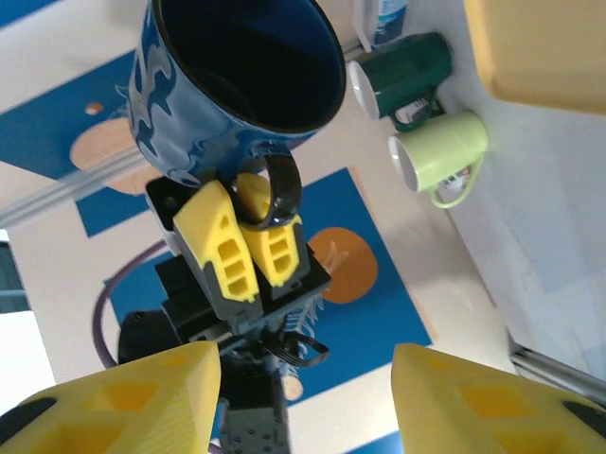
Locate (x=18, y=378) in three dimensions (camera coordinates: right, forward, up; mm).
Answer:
(-1359, 1772, -731)

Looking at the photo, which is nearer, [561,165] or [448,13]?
[561,165]

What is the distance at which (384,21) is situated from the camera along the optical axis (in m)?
0.496

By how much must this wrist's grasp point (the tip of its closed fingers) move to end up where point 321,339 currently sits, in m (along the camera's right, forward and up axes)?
(0.041, 0.682, -0.200)

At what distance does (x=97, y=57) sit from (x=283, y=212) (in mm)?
580

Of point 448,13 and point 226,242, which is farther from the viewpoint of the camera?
point 448,13

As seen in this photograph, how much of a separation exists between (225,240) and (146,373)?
111 millimetres

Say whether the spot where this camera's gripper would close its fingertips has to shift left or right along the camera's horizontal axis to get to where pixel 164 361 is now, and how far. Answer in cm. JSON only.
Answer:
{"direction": "left", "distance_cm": 3.0}

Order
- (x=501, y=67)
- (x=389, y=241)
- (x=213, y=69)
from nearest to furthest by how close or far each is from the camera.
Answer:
(x=213, y=69)
(x=501, y=67)
(x=389, y=241)

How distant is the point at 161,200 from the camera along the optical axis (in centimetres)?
25.6

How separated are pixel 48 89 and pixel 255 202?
60.9 centimetres

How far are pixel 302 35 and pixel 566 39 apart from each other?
0.229 m

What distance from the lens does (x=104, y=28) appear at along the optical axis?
1.768ft

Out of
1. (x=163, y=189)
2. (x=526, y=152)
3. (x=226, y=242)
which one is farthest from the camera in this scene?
(x=526, y=152)

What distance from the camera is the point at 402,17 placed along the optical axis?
1.657ft

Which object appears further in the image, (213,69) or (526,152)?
(526,152)

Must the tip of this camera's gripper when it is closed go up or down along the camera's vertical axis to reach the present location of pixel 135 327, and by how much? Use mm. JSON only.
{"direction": "down", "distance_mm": 43}

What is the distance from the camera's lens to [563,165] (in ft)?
1.160

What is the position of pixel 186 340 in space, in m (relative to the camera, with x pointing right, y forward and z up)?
(-0.068, 0.219, -0.067)

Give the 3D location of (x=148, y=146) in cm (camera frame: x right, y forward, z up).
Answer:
(-8.2, 19.9, 4.4)

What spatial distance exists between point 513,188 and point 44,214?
3.209 feet

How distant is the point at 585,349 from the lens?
18.17 inches

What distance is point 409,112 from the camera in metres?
0.484

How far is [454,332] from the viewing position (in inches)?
29.68

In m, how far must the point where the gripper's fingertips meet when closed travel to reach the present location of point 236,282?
0.110

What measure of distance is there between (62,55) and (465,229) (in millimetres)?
715

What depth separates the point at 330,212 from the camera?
31.98 inches
